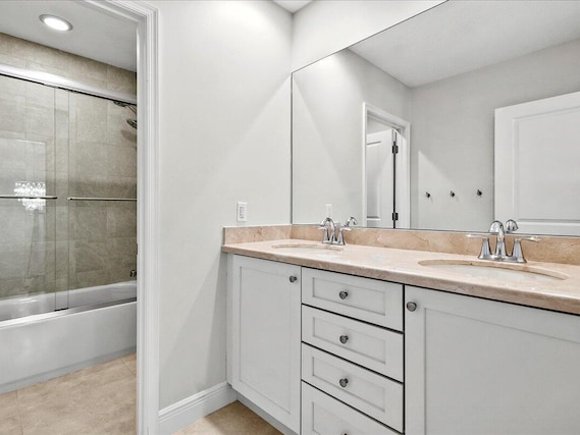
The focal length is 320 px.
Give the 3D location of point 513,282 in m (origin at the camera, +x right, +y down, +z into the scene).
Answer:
(0.58, 0.17, 0.85)

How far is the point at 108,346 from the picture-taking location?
2.11m

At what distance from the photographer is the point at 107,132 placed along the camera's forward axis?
2746 millimetres

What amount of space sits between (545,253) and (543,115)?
52 cm

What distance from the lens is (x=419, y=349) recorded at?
0.96 m

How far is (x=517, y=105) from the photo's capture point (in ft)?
4.30

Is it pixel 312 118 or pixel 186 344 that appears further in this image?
pixel 312 118

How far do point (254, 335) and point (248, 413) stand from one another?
46cm

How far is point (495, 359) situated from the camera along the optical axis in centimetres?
83

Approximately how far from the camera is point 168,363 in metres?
1.49

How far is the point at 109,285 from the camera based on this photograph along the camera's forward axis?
273 centimetres

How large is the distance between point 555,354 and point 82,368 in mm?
2445

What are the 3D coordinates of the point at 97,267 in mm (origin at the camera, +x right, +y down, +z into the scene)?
(-1677, 434, 2676)

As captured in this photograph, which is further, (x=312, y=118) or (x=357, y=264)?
(x=312, y=118)

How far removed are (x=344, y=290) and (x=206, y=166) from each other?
953mm

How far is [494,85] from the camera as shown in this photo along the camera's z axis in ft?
4.48

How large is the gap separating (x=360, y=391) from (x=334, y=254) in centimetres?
61

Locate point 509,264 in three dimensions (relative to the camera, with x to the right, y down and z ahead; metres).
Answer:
(0.80, 0.17, 1.19)

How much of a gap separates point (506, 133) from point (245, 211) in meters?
1.27

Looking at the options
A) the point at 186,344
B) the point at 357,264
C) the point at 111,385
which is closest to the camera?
the point at 357,264

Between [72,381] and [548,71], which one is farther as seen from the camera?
[72,381]

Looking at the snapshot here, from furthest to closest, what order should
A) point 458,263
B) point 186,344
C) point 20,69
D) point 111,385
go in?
1. point 20,69
2. point 111,385
3. point 186,344
4. point 458,263

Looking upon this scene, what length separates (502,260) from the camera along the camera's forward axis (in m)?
1.25
